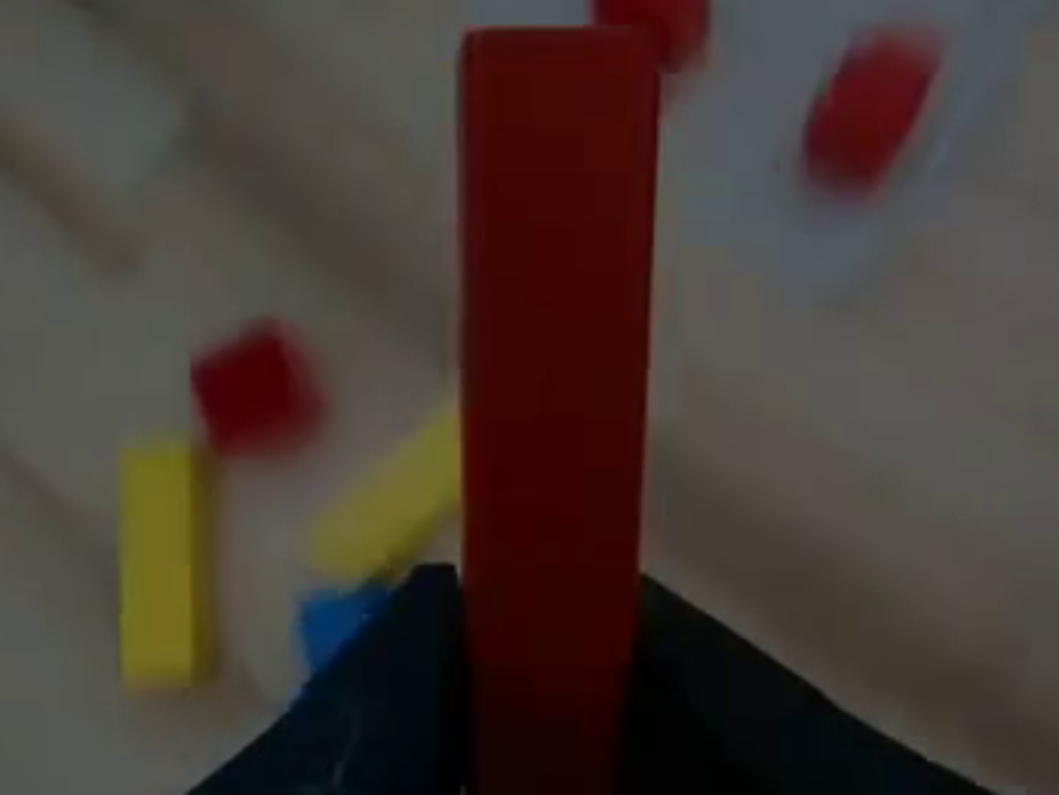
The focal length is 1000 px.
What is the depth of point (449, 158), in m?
0.329
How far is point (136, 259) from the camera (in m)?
0.350
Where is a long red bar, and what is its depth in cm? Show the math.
Position in the image: (563, 87)
Opposite edges: (465, 460), (643, 460)
Size in pixels = 643 - 465 = 178 px
True size: about 1.4 cm
Depth = focal length * true size / size in pixels = 1000 * 1.4 / 178 = 7.9 cm
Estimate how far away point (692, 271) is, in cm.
30.3
